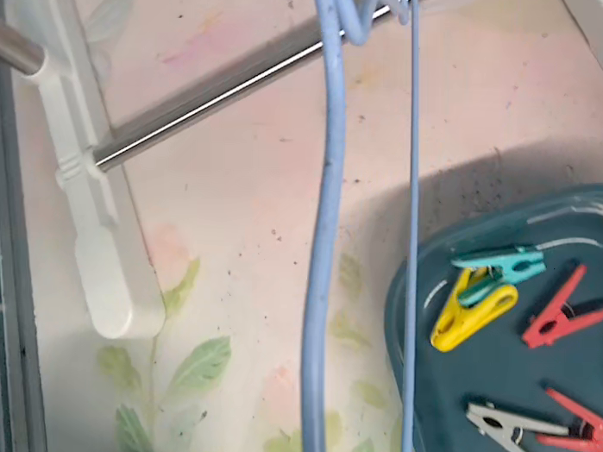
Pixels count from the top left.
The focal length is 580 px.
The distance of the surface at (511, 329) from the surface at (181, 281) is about 224 millimeters.
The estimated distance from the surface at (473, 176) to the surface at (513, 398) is 129 millimeters.
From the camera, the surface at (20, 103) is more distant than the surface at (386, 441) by 128 millimeters.
